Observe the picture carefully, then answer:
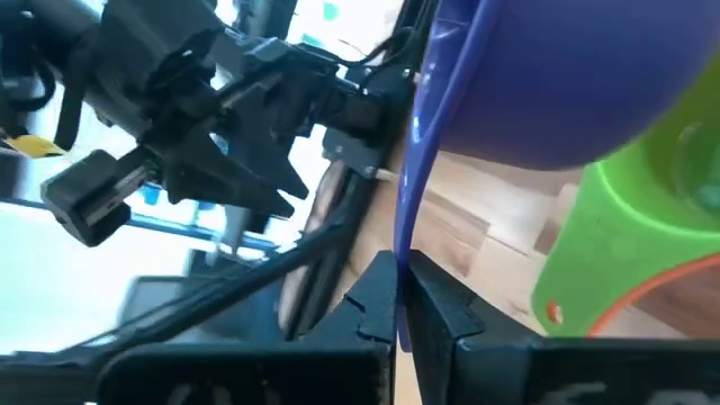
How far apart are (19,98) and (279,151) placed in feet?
0.477

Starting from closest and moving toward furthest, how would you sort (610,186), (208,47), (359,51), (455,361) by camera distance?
(455,361) < (610,186) < (208,47) < (359,51)

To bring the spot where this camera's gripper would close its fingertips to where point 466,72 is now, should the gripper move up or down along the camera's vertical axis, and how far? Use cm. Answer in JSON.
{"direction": "up", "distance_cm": 4.6}

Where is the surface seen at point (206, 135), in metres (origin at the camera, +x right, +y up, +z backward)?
(-0.099, 0.042, -0.224)

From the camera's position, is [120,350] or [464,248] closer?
[464,248]

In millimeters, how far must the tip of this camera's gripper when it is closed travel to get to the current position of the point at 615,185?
93

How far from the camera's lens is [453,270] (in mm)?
281

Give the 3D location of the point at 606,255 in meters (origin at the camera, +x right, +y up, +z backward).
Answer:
(0.087, -0.019, -0.131)

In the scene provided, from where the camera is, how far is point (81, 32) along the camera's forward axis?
0.207 meters

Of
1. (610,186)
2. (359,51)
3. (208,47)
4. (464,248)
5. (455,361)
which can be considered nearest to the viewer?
(455,361)

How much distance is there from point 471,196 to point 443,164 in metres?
0.052

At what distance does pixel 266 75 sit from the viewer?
272mm

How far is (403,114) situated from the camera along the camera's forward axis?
387 mm

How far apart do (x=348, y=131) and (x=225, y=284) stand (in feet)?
0.716

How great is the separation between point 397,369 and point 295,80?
270 millimetres

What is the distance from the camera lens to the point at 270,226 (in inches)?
31.85

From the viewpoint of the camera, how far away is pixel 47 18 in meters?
0.202

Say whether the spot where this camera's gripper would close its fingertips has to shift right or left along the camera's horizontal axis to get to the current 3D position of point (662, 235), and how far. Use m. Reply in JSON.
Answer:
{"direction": "right", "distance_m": 0.087}

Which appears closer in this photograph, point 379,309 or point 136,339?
point 379,309

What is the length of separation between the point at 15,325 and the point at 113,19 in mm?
3731

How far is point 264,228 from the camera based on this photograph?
806 mm

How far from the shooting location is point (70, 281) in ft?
9.377

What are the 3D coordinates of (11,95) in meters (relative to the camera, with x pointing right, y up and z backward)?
(-0.196, 0.060, -0.199)

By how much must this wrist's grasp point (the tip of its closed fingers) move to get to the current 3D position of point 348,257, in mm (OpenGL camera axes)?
(-33, -46, -330)

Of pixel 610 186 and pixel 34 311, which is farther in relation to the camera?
pixel 34 311

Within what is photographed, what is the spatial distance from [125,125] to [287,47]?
123 millimetres

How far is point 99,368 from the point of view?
37.2cm
